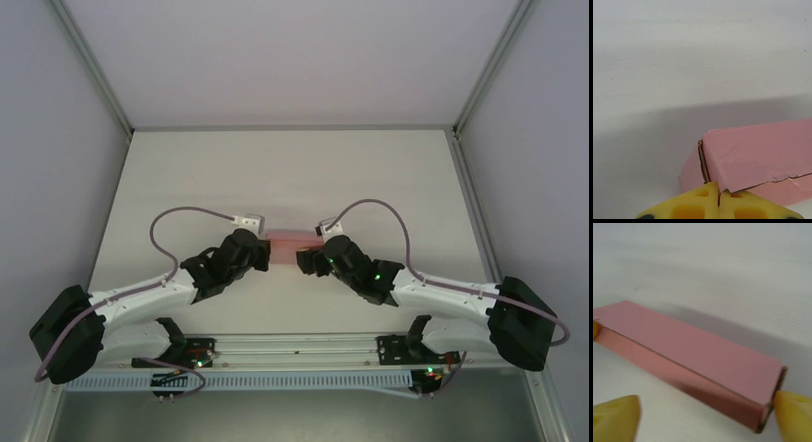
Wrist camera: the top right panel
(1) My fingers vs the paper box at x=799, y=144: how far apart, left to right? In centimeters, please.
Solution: Just about 4.2 cm right.
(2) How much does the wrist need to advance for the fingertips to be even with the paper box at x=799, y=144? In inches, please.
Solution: Approx. 1.1 in.
